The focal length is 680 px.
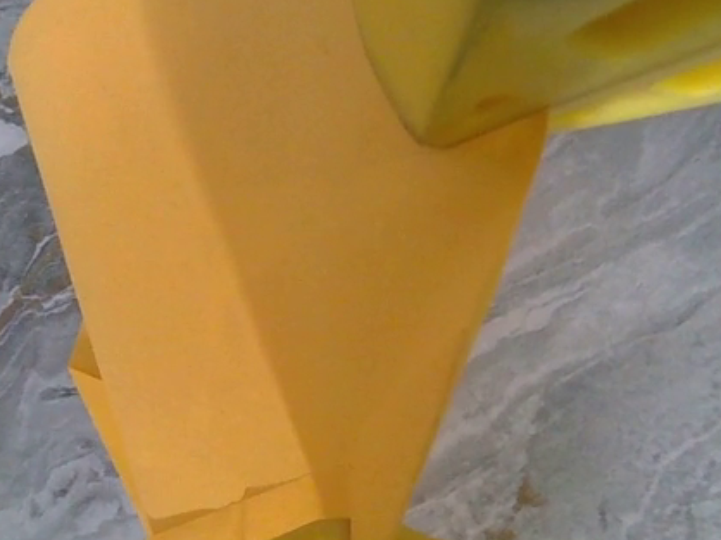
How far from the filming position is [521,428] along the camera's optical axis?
0.356 feet

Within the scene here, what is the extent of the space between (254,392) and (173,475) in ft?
0.07

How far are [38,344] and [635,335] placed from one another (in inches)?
4.29

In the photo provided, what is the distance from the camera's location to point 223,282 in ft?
0.33

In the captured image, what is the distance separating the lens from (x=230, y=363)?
103 mm

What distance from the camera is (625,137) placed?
0.11 metres

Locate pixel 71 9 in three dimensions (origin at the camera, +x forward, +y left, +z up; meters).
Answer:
(0.115, 0.049, 0.044)

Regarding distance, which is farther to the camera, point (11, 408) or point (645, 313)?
point (11, 408)

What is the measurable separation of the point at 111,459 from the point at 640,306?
97 millimetres

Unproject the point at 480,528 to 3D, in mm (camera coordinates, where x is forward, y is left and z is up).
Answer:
(108, -19, -42)

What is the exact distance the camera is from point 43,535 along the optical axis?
0.12m

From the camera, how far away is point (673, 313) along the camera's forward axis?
10.6 centimetres

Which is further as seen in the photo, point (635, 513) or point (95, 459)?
point (95, 459)

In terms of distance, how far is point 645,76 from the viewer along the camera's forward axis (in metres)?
0.05

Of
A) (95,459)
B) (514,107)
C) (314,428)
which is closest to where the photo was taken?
(514,107)

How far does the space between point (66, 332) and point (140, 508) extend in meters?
0.04

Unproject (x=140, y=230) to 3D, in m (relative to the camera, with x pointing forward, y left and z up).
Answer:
(0.110, 0.036, 0.006)

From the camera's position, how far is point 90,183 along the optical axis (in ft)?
0.38

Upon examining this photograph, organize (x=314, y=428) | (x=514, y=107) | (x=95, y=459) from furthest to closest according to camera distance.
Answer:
1. (x=95, y=459)
2. (x=314, y=428)
3. (x=514, y=107)

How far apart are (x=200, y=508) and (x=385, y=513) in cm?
4.2

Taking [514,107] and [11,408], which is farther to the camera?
[11,408]

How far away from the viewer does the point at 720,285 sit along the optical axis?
0.345 ft

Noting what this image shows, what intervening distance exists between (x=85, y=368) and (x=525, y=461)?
3.22 inches
